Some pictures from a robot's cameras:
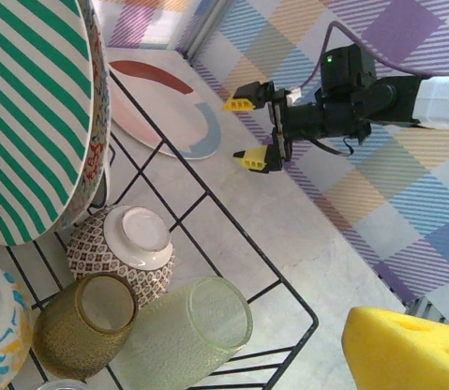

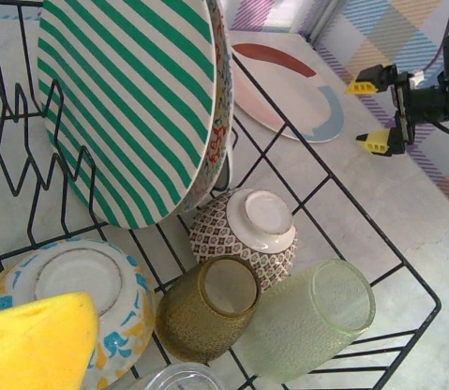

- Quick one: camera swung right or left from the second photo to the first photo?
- right
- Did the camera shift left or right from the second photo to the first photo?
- right
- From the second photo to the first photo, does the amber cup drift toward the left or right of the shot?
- left
